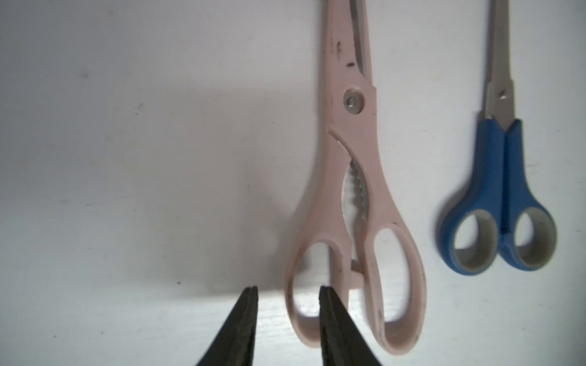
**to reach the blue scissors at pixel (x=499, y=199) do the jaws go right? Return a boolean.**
true

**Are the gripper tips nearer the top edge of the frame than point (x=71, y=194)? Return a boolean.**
false

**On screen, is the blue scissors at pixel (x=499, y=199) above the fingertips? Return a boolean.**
true

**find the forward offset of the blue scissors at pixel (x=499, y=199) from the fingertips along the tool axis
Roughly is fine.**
approximately 0.03 metres

